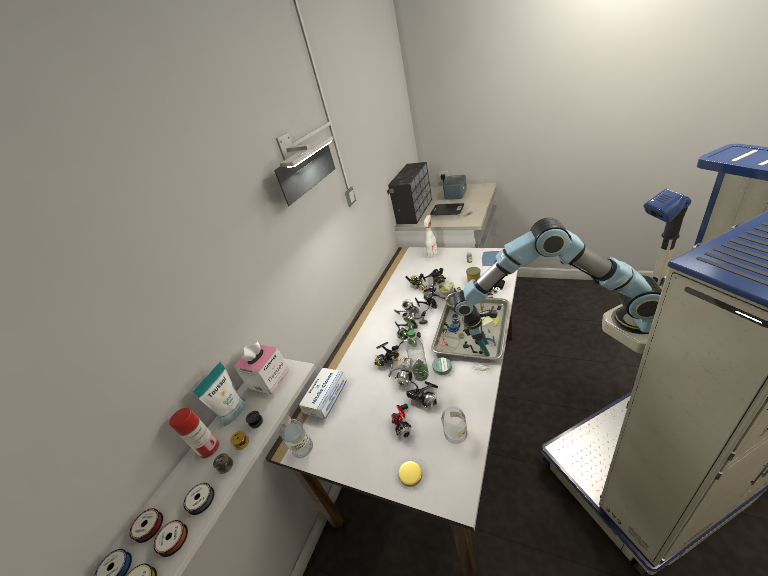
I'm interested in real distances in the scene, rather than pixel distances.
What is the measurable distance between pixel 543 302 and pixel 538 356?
0.59 meters

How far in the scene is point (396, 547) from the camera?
1.75m

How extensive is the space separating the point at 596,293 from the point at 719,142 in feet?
3.96

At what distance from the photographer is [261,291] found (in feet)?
4.59

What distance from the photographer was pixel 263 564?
149.9 centimetres

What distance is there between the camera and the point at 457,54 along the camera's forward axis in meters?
2.38

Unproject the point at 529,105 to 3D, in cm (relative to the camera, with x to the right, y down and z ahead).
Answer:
(98.5, -123.6, 240.6)

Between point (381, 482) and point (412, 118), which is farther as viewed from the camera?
point (412, 118)

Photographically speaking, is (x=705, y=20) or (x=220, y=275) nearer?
(x=220, y=275)

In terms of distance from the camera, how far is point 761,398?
764 mm

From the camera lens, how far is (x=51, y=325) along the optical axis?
809mm

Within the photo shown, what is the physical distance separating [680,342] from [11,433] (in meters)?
1.55

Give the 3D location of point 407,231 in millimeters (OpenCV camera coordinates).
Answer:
(168, -404, 2540)

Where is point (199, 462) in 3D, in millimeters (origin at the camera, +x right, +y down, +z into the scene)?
(-570, 539, 1098)

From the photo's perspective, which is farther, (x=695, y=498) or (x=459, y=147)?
(x=459, y=147)

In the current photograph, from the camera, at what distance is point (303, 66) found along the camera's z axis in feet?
5.09

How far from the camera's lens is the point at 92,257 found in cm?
87.4

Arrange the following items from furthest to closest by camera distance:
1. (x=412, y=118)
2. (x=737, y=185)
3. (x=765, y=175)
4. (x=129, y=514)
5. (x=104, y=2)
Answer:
1. (x=412, y=118)
2. (x=737, y=185)
3. (x=765, y=175)
4. (x=129, y=514)
5. (x=104, y=2)

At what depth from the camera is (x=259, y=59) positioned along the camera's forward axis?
1.32 metres

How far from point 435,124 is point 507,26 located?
2.397 ft

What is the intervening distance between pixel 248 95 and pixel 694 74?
2.43 metres

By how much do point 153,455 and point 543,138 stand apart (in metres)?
2.78

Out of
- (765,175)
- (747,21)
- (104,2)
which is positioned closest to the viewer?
(104,2)
